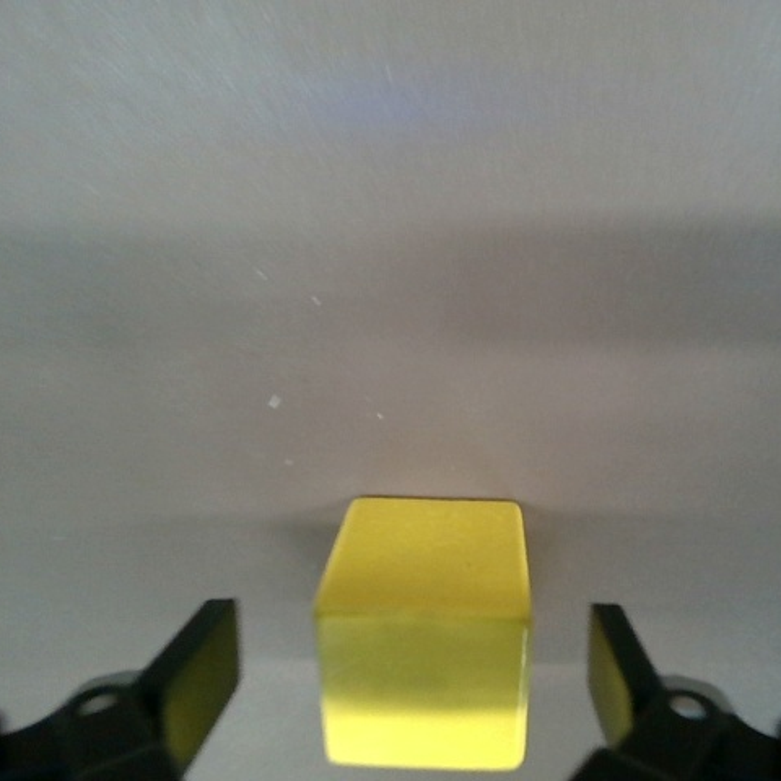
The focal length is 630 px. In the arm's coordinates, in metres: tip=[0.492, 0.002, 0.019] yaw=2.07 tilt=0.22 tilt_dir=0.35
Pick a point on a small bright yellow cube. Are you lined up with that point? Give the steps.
Small bright yellow cube: at (422, 651)
Where the gripper would land: (419, 622)
Gap right in the picture: about 0.003 m
Gap up in the picture: about 0.010 m (as if seen from straight overhead; perspective puts the point's pixel below the landing spot)
Picture right, in the arm's axes = (cos(yaw), sin(yaw)) = (cos(2.07), sin(2.07)) = (-0.479, 0.878)
Picture up, in the arm's axes = (-sin(yaw), cos(yaw)) = (-0.878, -0.479)
Move = gap right * picture right + gap up * picture up = 0.003 * (-0.479, 0.878) + 0.010 * (-0.878, -0.479) = (-0.010, -0.002) m
Target = tip + move = (0.492, 0.002) + (-0.010, -0.002) = (0.482, 0.000) m
Distance to move = sqrt((-0.010)^2 + (-0.002)^2) = 0.010 m
Lined up (within 0.02 m)? 0.010 < 0.02, so yes
